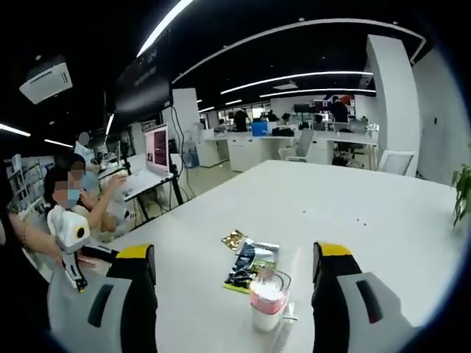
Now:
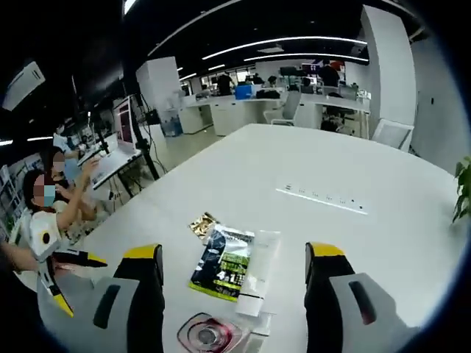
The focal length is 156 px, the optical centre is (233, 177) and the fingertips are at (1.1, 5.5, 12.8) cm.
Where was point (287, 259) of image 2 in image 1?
[306, 263]
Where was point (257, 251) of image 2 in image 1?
[281, 258]
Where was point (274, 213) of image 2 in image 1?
[294, 230]
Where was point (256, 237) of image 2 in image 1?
[280, 248]
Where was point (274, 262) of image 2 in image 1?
[296, 266]
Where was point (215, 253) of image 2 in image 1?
[246, 260]
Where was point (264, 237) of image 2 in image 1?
[287, 248]
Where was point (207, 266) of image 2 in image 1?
[240, 270]
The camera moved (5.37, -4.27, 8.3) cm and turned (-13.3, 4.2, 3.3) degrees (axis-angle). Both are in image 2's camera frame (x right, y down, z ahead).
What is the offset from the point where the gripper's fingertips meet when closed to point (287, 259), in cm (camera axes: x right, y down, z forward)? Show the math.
Same point in image 1: (306, 263)
Lens distortion: too large to triangulate
Depth ≈ 26.2 cm
Right of the camera ≈ 10.6 cm
Down from the camera ≈ 16.1 cm
Offset = (right, down, depth) − fingertips = (10.6, 16.1, 26.2) − (1.1, 5.5, 12.8) = (9.5, 10.6, 13.4) cm
Between the fingers? no
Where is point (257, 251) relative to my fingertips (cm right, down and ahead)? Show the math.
Same point in image 1: (281, 258)
Lens distortion: too large to triangulate
Depth ≈ 28.8 cm
Right of the camera ≈ 4.8 cm
Down from the camera ≈ 15.0 cm
Offset = (right, down, depth) − fingertips = (4.8, 15.0, 28.8) − (1.1, 5.5, 12.8) = (3.7, 9.5, 16.0) cm
Between the fingers? no
